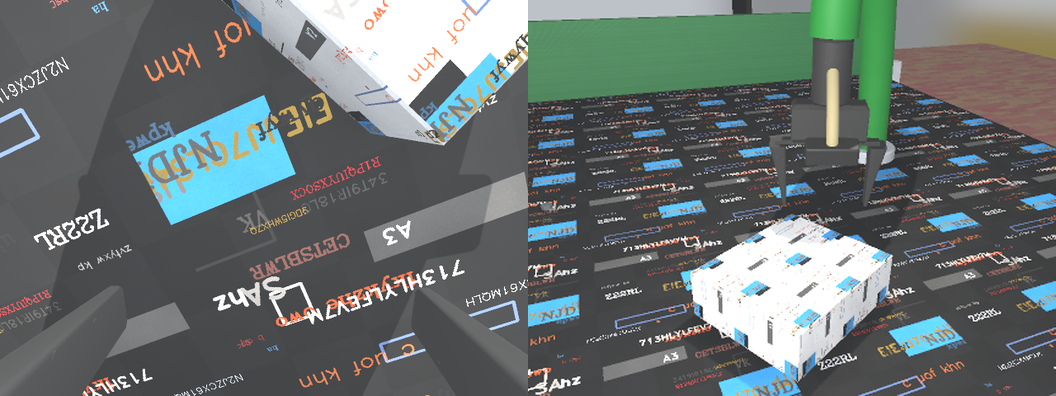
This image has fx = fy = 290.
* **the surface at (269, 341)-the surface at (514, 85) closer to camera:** the surface at (514, 85)
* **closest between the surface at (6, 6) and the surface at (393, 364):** the surface at (6, 6)
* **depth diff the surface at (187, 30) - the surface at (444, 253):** -1.0 inches
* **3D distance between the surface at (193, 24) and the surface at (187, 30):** 0.1 inches
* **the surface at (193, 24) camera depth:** 4.4 inches
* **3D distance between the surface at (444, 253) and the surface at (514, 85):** 3.0 inches
